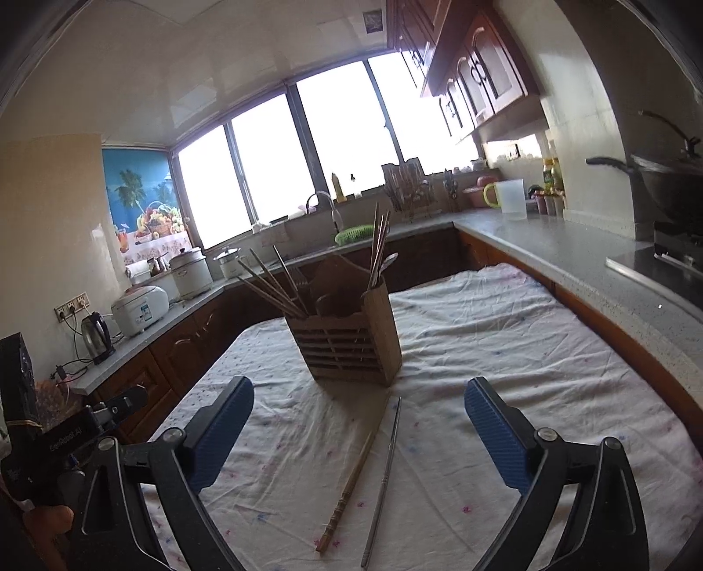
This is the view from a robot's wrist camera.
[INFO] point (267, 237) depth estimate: 188.2 cm.
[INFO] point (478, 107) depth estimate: 91.9 cm.
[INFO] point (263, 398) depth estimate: 39.1 cm.
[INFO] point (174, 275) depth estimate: 138.1 cm.
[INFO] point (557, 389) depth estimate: 22.3 cm.
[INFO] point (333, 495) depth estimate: 20.5 cm.
